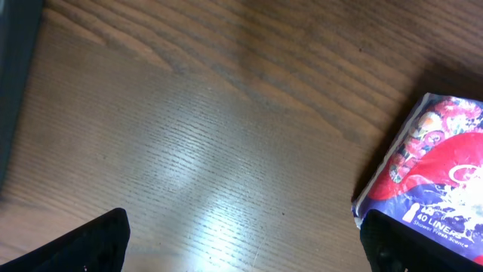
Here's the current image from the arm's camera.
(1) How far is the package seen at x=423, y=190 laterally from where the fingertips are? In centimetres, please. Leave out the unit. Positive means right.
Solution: 13.0
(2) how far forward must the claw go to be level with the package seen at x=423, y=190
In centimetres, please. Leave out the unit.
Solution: 6.8
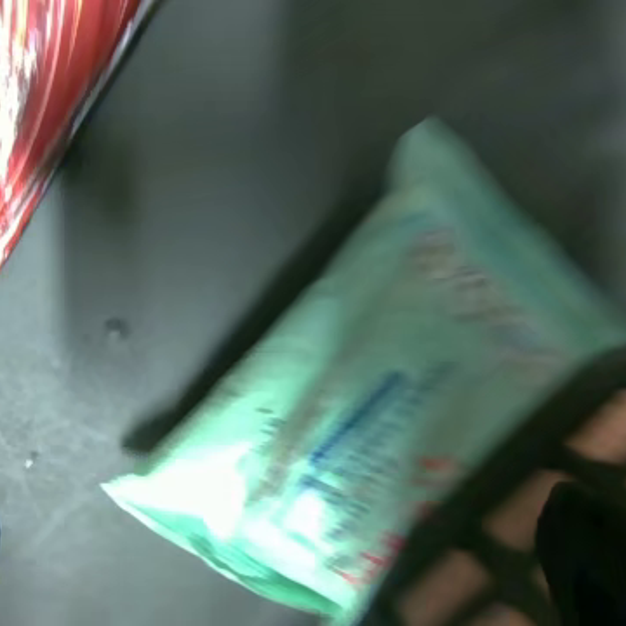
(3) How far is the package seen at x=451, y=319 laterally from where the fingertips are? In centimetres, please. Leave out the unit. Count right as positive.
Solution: 4.9
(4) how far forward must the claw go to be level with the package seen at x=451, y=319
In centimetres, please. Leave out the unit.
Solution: 5.8
